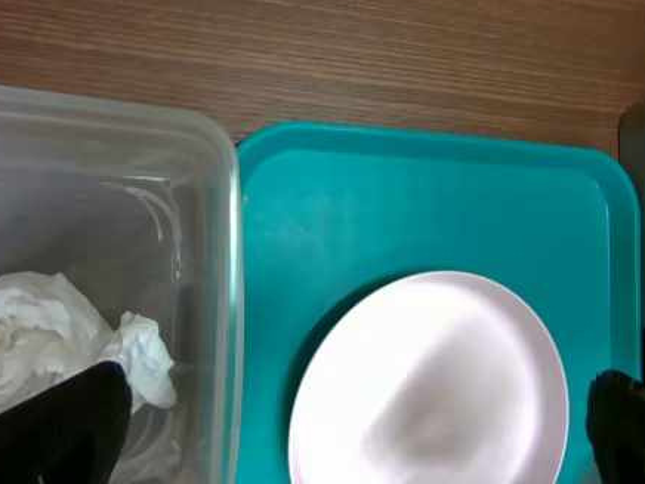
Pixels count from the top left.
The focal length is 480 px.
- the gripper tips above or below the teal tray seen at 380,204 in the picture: Below.
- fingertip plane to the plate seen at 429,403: 15.3 centimetres.
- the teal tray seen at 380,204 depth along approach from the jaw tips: 20.7 centimetres.
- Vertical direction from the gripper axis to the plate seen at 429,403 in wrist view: Down.
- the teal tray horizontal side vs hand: Right.
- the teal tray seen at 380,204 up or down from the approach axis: Down.
